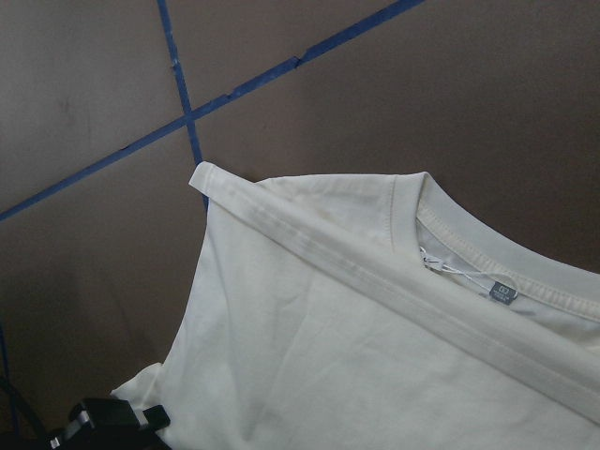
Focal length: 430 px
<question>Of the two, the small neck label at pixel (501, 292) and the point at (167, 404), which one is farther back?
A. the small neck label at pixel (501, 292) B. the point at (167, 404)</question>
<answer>B.</answer>
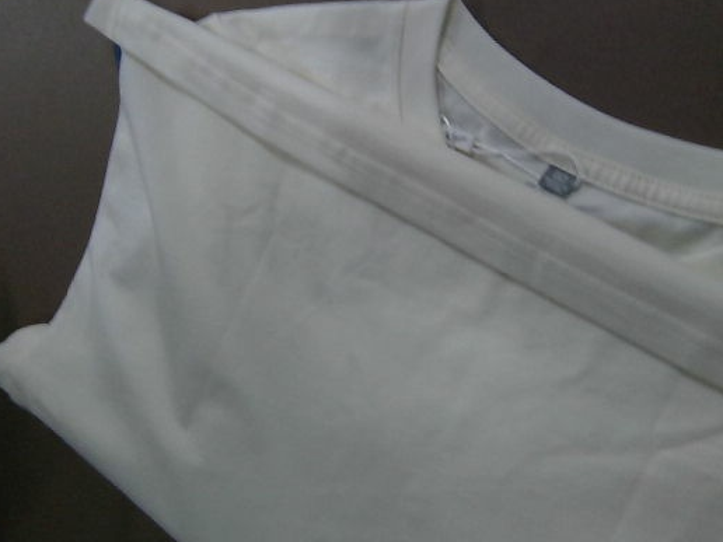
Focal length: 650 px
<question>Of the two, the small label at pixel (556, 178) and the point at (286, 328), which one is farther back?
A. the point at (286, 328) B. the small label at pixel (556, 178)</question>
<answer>A.</answer>
